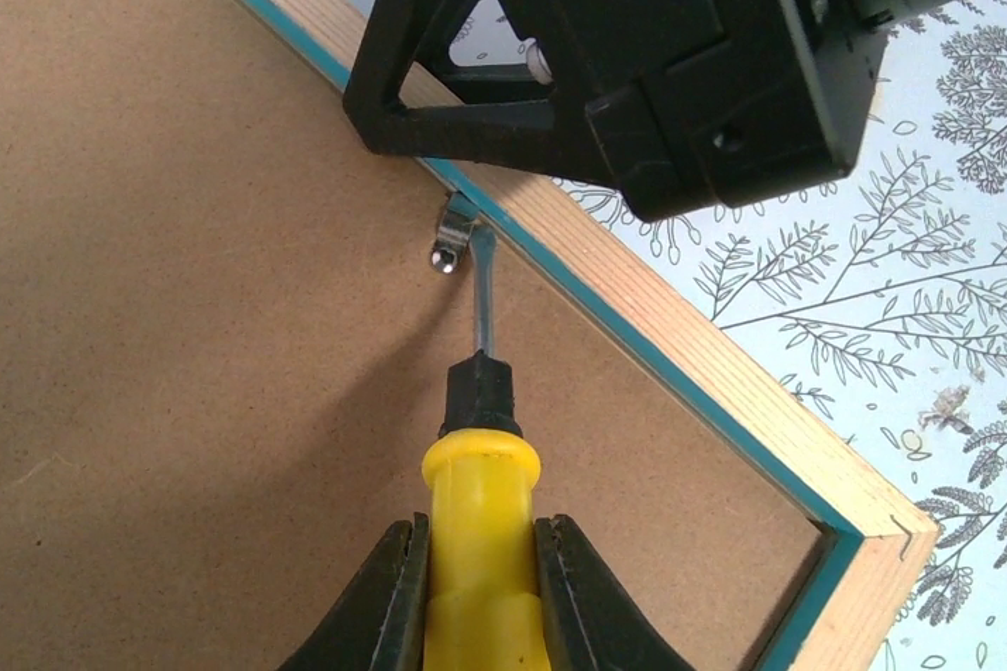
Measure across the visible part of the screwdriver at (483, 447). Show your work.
Actual size ≈ 1.6 cm
Opposite edges: (430, 448), (532, 447)
Size in pixels = sqrt((532 - 430)^2 + (448 - 447)^2) = 102 px
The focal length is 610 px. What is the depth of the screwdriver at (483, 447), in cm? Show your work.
Distance from the camera = focal length * actual size / size in pixels = 610 * 1.6 / 102 = 9.6 cm
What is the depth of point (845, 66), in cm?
7.1
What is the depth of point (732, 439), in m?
0.148
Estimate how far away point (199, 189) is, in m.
0.142
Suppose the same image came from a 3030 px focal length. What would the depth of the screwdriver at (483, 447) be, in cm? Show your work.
Distance from the camera = focal length * actual size / size in pixels = 3030 * 1.6 / 102 = 47.5 cm
